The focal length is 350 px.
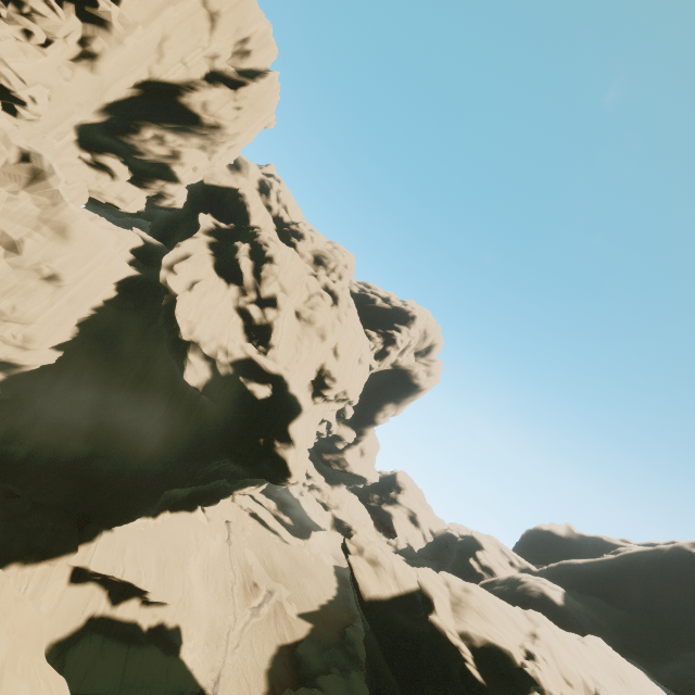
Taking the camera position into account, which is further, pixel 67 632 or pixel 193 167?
pixel 193 167

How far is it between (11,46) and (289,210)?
120 feet

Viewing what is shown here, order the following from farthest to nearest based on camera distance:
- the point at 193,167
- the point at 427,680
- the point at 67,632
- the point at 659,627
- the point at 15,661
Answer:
the point at 659,627 > the point at 193,167 > the point at 67,632 > the point at 427,680 > the point at 15,661

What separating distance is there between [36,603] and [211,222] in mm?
36469

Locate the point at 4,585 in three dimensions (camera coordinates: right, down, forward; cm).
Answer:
(-1018, 708, 1033)

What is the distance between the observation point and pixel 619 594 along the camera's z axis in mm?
45250

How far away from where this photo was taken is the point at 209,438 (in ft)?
88.8

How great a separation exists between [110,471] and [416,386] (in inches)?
2153

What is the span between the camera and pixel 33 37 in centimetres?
1911

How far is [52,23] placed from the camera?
19.3 m

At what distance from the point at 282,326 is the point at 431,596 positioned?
24612 mm

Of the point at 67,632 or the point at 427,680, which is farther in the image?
the point at 67,632

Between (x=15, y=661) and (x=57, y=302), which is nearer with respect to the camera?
(x=15, y=661)

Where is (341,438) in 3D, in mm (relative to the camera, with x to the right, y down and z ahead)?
(-1208, 18347, 70312)

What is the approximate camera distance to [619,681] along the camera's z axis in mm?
23844

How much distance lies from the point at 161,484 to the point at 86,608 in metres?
9.38

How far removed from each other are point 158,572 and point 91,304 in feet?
75.5

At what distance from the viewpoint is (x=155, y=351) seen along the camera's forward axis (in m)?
27.6

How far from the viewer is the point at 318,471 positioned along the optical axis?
7331 centimetres

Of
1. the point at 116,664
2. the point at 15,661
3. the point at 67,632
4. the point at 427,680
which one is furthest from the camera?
the point at 116,664

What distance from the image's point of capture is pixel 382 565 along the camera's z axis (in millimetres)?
27828

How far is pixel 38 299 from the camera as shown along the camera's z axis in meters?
21.2

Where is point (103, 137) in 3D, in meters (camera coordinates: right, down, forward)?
(-21.07, -18.16, 30.03)
